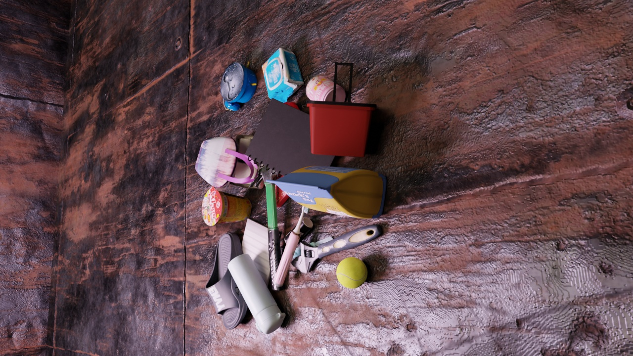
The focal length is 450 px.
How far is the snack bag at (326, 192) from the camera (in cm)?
93.8
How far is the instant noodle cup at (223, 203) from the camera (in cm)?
126.4
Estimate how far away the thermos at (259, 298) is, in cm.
115.9
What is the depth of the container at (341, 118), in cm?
96.8
